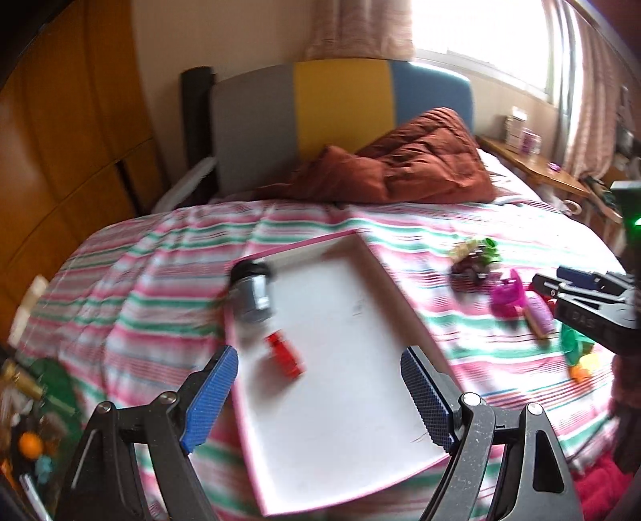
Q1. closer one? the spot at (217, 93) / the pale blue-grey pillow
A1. I can't find the pale blue-grey pillow in this picture.

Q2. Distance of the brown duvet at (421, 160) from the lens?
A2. Depth: 45.3 cm.

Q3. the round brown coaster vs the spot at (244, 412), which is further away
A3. This image doesn't seem to have a round brown coaster in it.

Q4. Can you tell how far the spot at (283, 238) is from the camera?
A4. It's about 39.2 cm away.

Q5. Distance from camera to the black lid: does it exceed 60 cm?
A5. no

